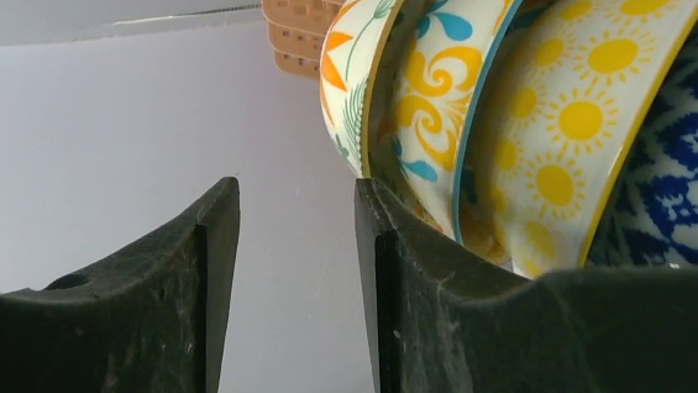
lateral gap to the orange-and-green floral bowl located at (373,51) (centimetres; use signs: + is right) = +2.3
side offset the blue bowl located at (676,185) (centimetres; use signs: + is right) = +8.2
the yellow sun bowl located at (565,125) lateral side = right
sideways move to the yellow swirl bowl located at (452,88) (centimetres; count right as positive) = +4.3
